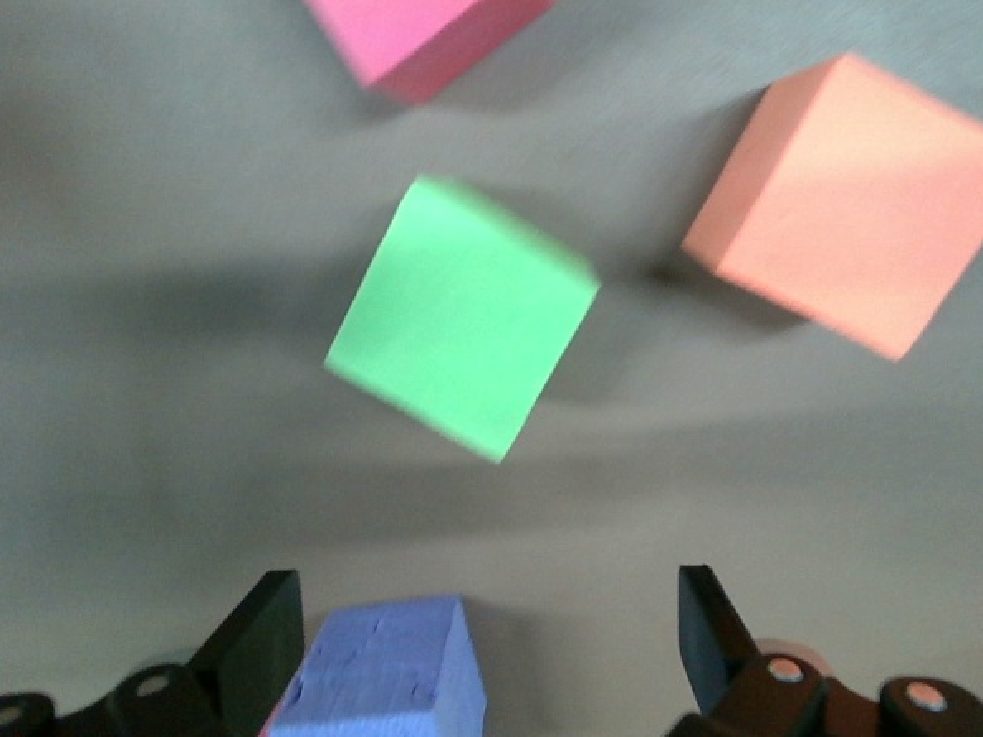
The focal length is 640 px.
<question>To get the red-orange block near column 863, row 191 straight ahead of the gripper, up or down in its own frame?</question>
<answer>You'd move up.</answer>
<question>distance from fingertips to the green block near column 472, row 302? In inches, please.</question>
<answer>My estimate: 2.9 inches.</answer>
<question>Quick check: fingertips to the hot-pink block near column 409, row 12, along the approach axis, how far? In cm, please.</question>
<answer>That'd be 1.3 centimeters.</answer>
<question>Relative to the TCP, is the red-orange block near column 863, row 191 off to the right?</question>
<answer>yep</answer>
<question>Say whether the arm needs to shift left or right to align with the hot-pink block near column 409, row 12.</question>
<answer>Left for the hot-pink block near column 409, row 12.</answer>
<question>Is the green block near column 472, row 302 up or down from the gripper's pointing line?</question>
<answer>The gripper should go up.</answer>
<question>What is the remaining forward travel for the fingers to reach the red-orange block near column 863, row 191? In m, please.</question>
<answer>Close to 0.014 meters.</answer>
